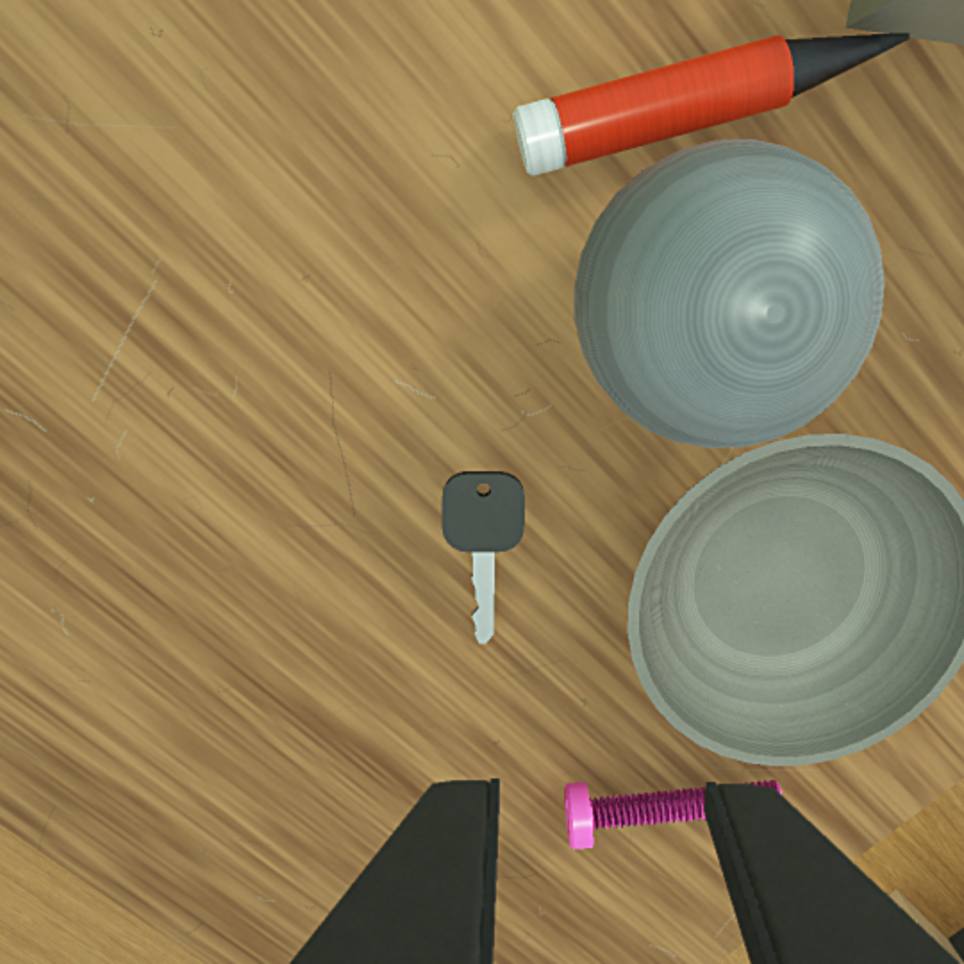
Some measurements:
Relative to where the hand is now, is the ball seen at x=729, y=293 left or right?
The answer is right.
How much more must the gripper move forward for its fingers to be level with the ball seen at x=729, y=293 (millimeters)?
76 mm in the pointing direction.
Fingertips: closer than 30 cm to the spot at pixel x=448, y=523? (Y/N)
Y.
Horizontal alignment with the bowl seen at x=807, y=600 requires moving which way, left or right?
That's right.
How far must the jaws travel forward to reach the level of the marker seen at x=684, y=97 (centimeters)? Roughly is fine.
13 cm.
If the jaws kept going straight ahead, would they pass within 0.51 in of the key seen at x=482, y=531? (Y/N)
N.
